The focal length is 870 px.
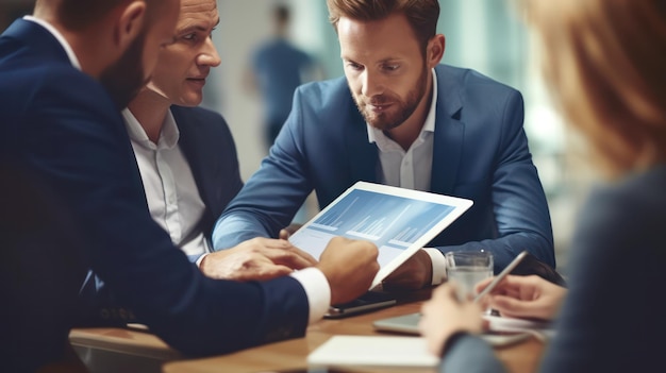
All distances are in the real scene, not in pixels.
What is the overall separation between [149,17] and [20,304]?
0.55m

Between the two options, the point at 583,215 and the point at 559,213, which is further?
the point at 559,213

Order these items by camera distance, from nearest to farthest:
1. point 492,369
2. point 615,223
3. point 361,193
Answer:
point 615,223, point 492,369, point 361,193

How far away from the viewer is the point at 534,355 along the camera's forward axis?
4.41ft

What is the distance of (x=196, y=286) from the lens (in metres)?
1.40

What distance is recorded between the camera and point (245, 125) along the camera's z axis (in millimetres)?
9016

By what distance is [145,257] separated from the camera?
4.47 ft

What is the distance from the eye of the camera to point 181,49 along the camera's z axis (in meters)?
2.34

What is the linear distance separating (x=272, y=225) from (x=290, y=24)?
262 inches

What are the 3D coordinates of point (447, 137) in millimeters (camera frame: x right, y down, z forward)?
(304, -130, 2316)

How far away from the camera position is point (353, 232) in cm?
191

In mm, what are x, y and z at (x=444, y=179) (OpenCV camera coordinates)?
(294, -20, 2307)

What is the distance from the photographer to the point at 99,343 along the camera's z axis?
163cm

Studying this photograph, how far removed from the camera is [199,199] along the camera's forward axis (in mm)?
2461

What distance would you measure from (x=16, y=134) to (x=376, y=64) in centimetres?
113

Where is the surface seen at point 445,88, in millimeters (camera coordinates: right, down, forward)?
(311, -271, 2416)

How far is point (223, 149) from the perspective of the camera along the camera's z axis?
257cm

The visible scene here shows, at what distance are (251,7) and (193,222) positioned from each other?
22.4 ft

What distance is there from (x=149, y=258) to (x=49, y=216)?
0.17 metres

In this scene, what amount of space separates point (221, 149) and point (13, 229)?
1225mm

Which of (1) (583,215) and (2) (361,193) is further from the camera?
(2) (361,193)

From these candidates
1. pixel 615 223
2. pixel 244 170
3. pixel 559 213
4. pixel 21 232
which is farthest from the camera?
pixel 244 170

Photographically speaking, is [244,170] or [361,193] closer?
[361,193]
